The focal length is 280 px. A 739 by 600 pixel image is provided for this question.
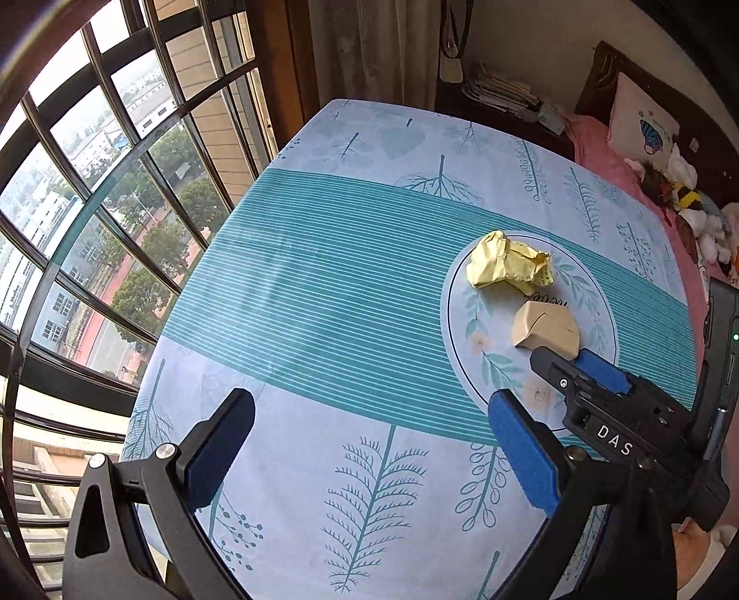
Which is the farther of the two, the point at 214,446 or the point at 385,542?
the point at 385,542

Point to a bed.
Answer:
(601, 153)

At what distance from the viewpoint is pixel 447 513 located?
6.45 inches

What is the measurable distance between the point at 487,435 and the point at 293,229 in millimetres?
251

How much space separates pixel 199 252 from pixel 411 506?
639mm

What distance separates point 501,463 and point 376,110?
484 mm

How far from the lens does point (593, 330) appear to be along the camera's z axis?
218 mm

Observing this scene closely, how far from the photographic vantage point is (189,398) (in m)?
0.199

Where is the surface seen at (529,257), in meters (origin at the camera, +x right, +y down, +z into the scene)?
(0.129, -0.044, 0.198)

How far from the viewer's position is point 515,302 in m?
0.231

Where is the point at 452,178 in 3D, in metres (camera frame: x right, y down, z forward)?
(0.099, -0.156, 0.296)

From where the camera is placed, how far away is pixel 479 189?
0.949 ft

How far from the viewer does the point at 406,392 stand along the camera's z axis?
0.203 metres

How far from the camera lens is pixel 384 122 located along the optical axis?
0.349 m

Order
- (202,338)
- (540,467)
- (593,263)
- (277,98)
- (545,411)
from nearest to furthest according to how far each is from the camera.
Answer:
1. (540,467)
2. (545,411)
3. (202,338)
4. (593,263)
5. (277,98)

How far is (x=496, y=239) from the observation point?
0.684ft

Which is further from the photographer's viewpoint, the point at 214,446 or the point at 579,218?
the point at 579,218

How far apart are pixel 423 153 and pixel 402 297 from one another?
0.210 metres
